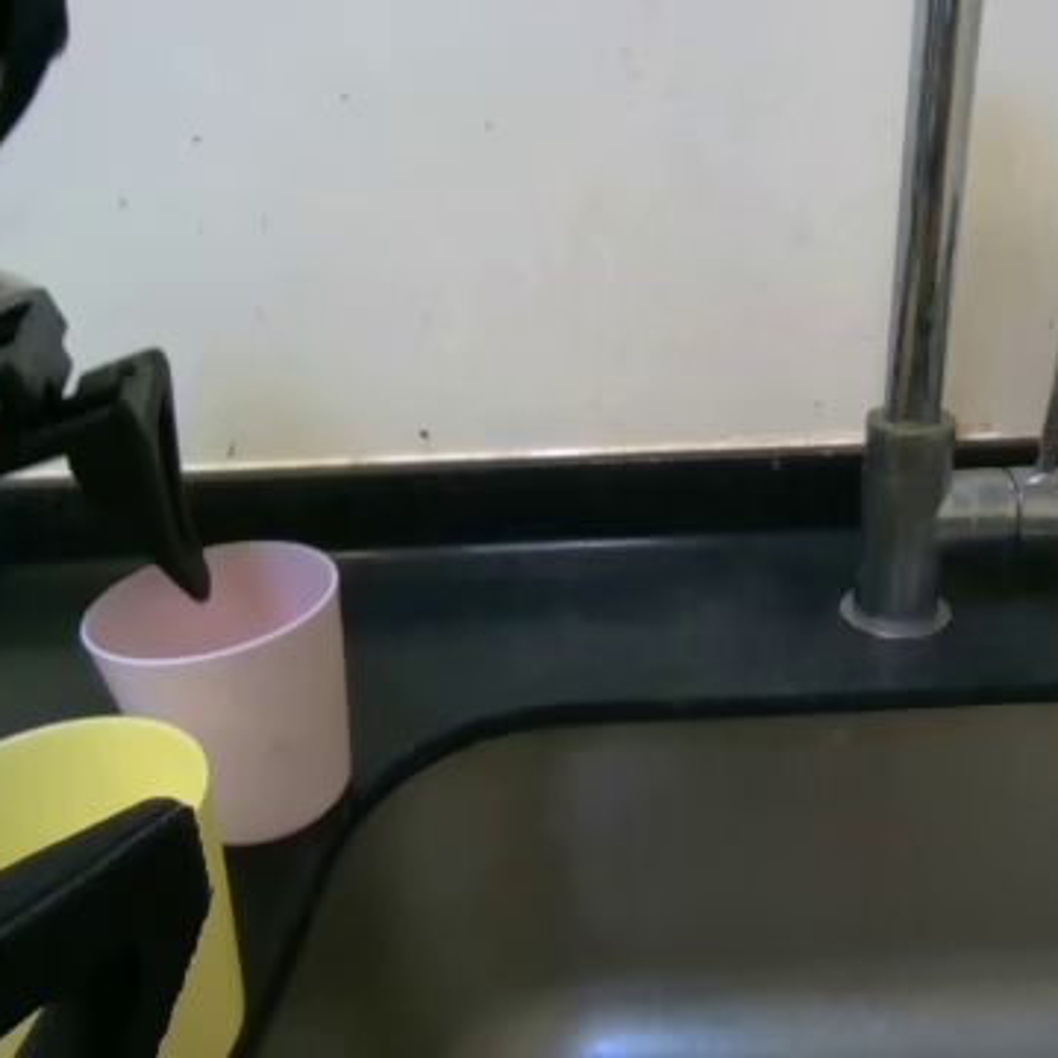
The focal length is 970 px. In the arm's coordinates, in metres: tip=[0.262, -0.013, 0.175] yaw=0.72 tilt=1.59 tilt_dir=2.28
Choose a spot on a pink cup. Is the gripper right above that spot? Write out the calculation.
Pink cup: at (239, 683)
Spot straight below the gripper: below the image
Offset right in the image ~ -0.132 m
Offset up in the image ~ 0.151 m
Image right, in the arm's axes = (cos(yaw), sin(yaw)) = (cos(0.72), sin(0.72)) = (0.752, 0.659)
Image up, in the arm's axes = (-sin(yaw), cos(yaw)) = (-0.659, 0.752)
Move = offset right * image right + offset up * image up = -0.132 * (0.752, 0.659) + 0.151 * (-0.659, 0.752) = (-0.199, 0.027) m
New position = tip + move = (0.262, -0.013) + (-0.199, 0.027) = (0.063, 0.014) m
Length of the move = sqrt((-0.199)**2 + 0.027**2) = 0.201 m
Lined up (within 0.02 m)? 0.201 >= 0.02, so no
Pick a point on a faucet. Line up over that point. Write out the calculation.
Faucet: at (921, 324)
Spot straight below the gripper: below the image
Offset right in the image ~ 0.089 m
Offset up in the image ~ 0.284 m
Image right, in the arm's axes = (cos(yaw), sin(yaw)) = (cos(0.72), sin(0.72)) = (0.752, 0.659)
Image up, in the arm's axes = (-sin(yaw), cos(yaw)) = (-0.659, 0.752)
Move = offset right * image right + offset up * image up = 0.089 * (0.752, 0.659) + 0.284 * (-0.659, 0.752) = (-0.120, 0.272) m
New position = tip + move = (0.262, -0.013) + (-0.120, 0.272) = (0.142, 0.259) m
Length of the move = sqrt((-0.120)**2 + 0.272**2) = 0.297 m
Lined up already (within 0.02 m)? 0.297 >= 0.02, so no
